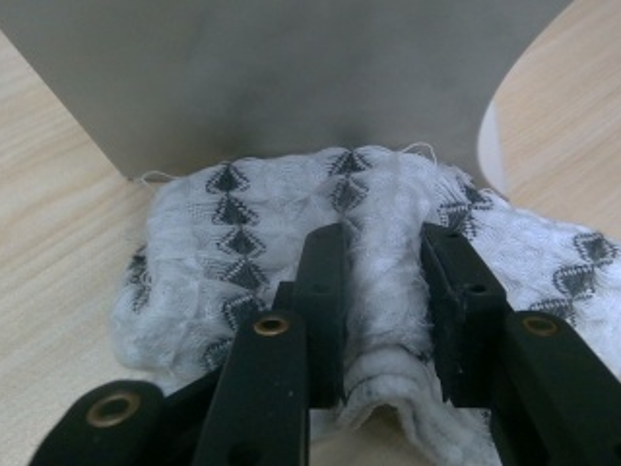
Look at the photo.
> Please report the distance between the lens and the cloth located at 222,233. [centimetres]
11.0 centimetres
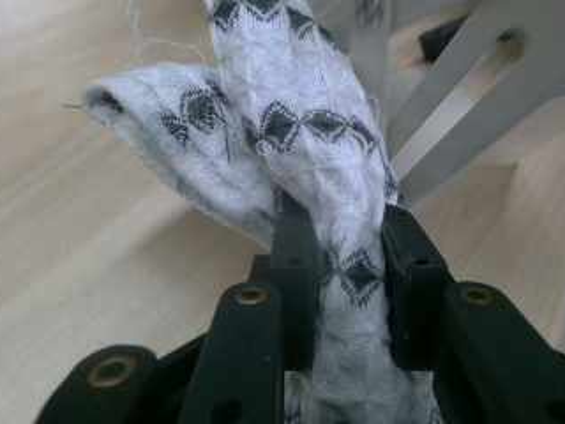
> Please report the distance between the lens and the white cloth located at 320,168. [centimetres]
8.6 centimetres
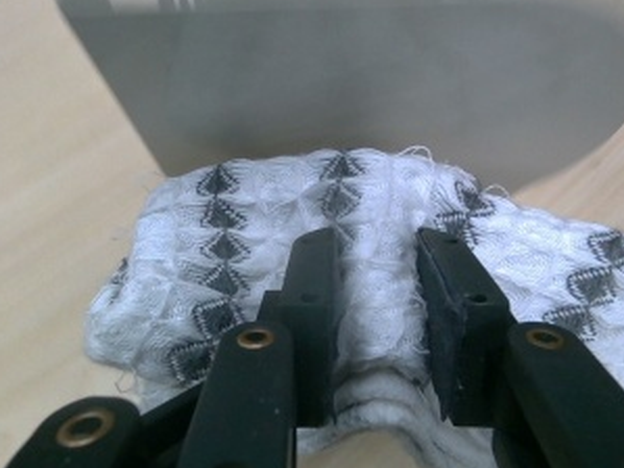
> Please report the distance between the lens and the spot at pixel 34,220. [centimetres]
26.0 centimetres
